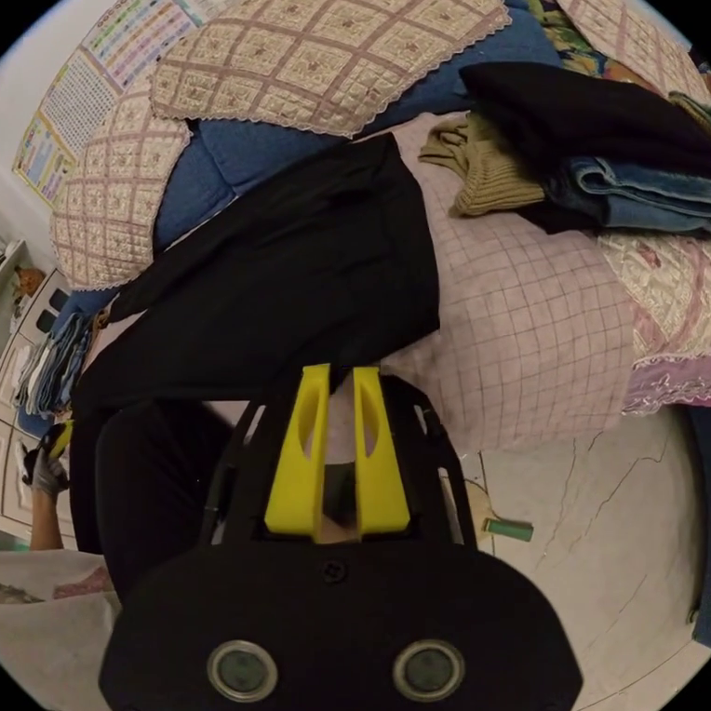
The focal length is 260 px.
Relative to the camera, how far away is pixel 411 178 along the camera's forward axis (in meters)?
0.42

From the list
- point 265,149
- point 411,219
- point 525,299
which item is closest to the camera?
point 525,299

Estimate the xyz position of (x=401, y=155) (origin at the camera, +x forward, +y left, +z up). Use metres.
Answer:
(0.509, -0.106, 0.467)

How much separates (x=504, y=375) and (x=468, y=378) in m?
0.04

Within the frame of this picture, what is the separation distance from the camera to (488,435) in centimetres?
30.8

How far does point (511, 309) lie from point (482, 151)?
0.28m

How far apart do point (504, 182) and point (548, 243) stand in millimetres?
98

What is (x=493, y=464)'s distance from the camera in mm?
840

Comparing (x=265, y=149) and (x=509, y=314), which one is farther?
(x=265, y=149)

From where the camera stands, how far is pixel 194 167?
76.9 cm

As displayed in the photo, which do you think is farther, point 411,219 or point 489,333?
point 411,219

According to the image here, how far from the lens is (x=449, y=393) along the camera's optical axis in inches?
11.13

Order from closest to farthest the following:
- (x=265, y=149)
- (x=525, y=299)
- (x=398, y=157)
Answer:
1. (x=525, y=299)
2. (x=398, y=157)
3. (x=265, y=149)

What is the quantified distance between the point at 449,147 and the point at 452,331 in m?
0.45

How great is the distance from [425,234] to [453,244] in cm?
4.6

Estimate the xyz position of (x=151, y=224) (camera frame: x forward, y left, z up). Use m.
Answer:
(0.848, 0.873, 0.577)

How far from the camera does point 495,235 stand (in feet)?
0.98

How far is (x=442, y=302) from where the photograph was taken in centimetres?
29.1

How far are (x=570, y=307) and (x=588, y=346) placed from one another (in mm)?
50

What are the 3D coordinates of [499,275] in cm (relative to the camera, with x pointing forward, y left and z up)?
(27.4, -16.8, 9.6)

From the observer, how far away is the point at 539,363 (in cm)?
25.0

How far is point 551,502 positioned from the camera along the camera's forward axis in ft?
2.24

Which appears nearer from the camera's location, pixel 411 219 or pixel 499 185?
pixel 499 185
